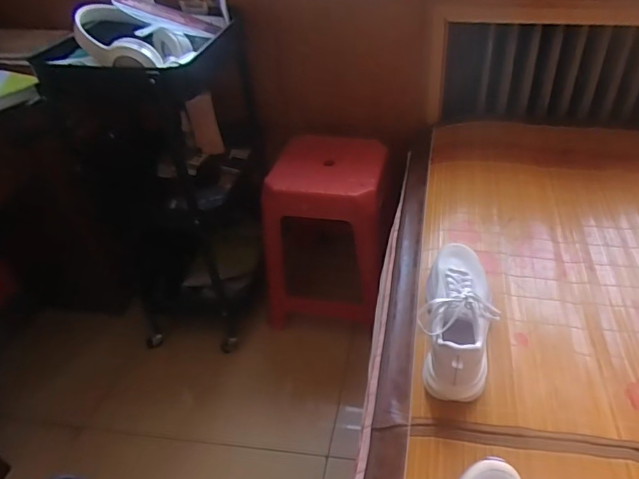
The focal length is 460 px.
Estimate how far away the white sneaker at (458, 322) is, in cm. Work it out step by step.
Opposite edges: (469, 247), (438, 399)
True size parallel to the image plane ≈ 22.6 cm
Apparent size = sqrt((469 - 438)^2 + (399 - 247)^2) = 155 px
Depth = focal length * true size / apparent size = 460 * 22.6 / 155 = 67.1 cm
